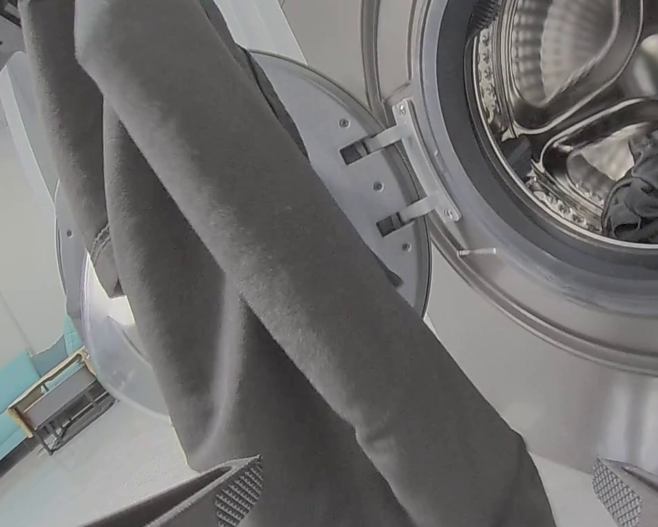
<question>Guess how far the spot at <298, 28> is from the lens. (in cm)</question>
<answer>Roughly 39.5cm.</answer>
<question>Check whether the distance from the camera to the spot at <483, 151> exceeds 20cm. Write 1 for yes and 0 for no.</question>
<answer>1</answer>
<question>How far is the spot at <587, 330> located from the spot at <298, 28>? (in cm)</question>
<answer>Roughly 46.4cm.</answer>
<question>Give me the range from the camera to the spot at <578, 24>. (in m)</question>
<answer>Roughly 0.354m.</answer>
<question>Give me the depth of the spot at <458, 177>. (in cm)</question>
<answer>Roughly 31.9cm.</answer>
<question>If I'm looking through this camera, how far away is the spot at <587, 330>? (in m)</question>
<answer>Roughly 0.268m.</answer>
